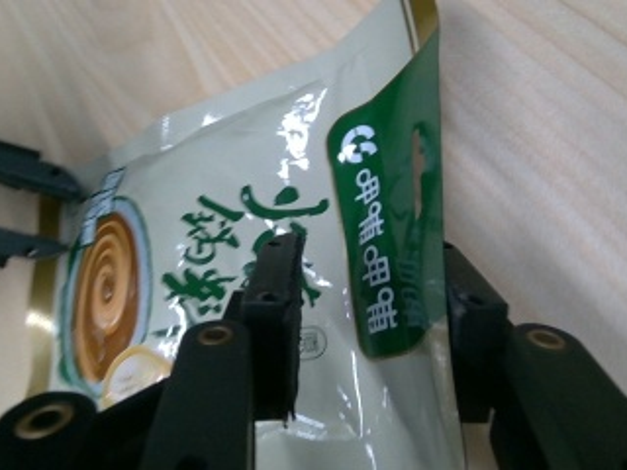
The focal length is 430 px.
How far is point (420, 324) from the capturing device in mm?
85

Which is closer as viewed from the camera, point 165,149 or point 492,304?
point 492,304

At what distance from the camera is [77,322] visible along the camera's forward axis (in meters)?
0.151

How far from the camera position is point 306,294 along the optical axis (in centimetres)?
12.4

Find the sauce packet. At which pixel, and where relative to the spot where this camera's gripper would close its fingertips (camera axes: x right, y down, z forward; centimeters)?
(222, 243), offset (-3.8, -0.6, 2.4)

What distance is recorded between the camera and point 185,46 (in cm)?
18.1

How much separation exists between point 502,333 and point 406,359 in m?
0.040

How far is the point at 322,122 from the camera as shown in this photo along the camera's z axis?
0.140 meters

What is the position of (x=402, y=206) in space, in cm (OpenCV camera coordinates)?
(2.0, -0.6, 9.3)

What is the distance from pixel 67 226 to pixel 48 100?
0.271ft

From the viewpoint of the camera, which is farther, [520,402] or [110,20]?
[110,20]

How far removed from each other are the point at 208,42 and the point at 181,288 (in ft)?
0.346

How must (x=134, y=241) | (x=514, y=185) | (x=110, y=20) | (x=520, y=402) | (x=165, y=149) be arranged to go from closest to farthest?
(x=520, y=402), (x=514, y=185), (x=134, y=241), (x=165, y=149), (x=110, y=20)

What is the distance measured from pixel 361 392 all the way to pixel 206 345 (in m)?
0.061

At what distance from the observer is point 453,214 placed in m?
0.124

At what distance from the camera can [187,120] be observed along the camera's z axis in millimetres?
171

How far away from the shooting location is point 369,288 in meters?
0.117

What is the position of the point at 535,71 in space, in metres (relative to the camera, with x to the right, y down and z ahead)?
(0.065, -0.048, 0.123)
